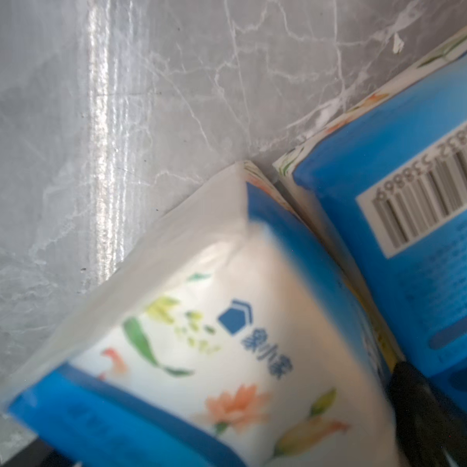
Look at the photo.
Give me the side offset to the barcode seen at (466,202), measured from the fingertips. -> About 5.3 centimeters right, I think.
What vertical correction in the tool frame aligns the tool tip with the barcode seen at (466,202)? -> Moving 6.2 centimeters up aligns it.
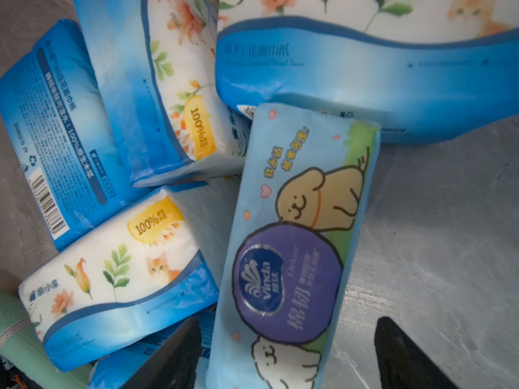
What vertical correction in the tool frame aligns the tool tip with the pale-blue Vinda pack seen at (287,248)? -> Moving 3.0 centimeters up aligns it.
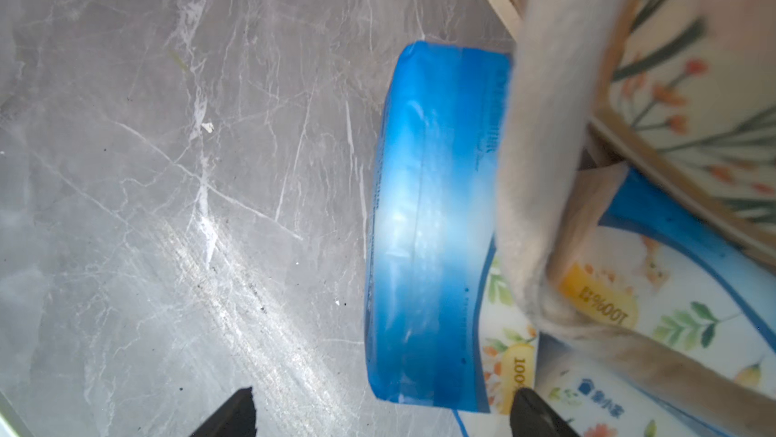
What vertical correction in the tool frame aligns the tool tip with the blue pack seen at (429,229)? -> Moving 3.6 centimeters up aligns it.
